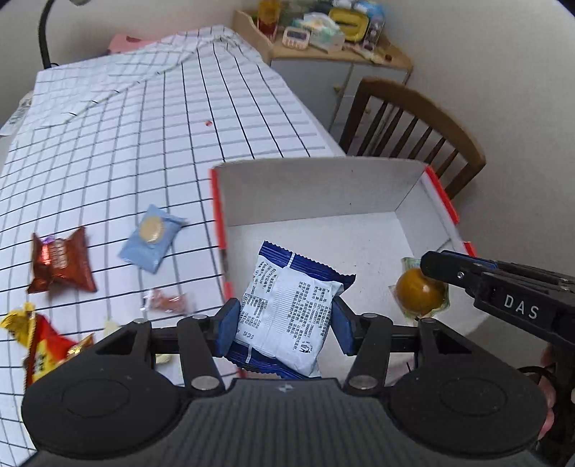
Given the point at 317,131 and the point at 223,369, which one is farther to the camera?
the point at 317,131

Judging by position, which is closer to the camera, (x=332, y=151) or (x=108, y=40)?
(x=332, y=151)

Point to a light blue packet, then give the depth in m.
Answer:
[151,243], 0.306 m

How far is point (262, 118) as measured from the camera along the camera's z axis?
0.484m

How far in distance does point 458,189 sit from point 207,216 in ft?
2.458

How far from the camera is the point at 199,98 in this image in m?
0.494

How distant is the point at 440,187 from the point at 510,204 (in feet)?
2.120

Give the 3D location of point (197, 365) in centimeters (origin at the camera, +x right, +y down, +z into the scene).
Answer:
(-2.5, 3.6, 6.8)

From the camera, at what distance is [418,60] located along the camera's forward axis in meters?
0.773

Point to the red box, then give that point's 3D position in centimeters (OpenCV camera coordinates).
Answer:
(216,201), at (-6.3, -3.4, 23.9)

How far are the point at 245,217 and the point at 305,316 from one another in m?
0.221

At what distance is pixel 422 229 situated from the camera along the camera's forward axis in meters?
0.348

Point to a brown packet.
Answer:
(59,264)

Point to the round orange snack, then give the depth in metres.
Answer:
(419, 293), 0.173 metres

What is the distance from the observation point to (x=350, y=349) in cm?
10.1

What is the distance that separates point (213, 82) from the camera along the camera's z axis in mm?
536

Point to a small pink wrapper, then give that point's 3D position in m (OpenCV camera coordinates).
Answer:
(167,301), at (-0.134, 0.070, 0.281)

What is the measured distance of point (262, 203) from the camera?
32.3 centimetres

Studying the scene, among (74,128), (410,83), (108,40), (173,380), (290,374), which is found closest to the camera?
(290,374)

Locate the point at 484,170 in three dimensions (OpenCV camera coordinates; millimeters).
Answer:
(682, -235, 714)

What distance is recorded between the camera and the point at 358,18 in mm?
710

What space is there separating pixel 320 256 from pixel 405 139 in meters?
0.651
